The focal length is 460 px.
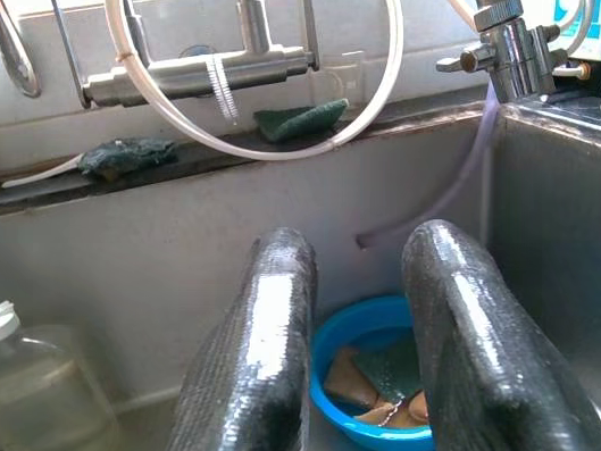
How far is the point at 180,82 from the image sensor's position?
1.148ft

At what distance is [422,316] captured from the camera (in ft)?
0.27

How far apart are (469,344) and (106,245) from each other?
0.36 m

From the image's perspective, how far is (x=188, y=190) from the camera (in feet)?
1.22

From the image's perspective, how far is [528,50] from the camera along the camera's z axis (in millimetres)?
230

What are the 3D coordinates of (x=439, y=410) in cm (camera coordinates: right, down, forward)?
(2.2, 3.0, 7.1)

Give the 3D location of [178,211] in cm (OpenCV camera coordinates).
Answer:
(-10.0, -1.1, 37.7)

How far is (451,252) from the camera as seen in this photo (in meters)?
0.08

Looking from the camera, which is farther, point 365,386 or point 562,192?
point 365,386

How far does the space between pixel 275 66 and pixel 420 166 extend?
6.14 inches

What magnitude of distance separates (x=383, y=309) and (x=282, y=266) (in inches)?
14.74

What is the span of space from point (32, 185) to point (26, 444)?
0.668 feet

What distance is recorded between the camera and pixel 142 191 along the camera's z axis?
1.198 feet

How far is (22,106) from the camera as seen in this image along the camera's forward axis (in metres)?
0.39

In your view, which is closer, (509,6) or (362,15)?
(509,6)

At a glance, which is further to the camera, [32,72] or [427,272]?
[32,72]

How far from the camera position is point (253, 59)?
1.167 feet

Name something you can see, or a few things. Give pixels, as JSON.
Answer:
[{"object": "clear bottle", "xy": [30, 389]}]
